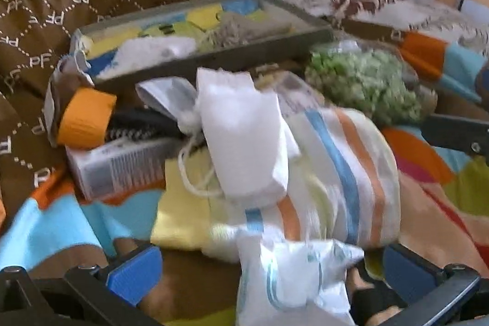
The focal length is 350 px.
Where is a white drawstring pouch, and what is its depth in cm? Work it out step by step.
Location: (243, 136)
Edges: (179, 122), (297, 155)
Apparent size = √((297 − 179)² + (155 − 122)²) = 123 px
True size ≈ 9.2 cm
Depth = focal length × true size / apparent size = 350 × 9.2 / 123 = 26.2 cm
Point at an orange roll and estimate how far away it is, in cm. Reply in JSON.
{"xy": [87, 118], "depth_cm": 25.4}
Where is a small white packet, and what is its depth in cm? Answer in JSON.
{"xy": [292, 288], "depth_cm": 15.7}
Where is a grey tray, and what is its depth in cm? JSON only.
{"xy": [223, 56], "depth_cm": 39.0}
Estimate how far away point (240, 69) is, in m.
0.411
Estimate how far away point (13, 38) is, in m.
0.373
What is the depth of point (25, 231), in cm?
17.7
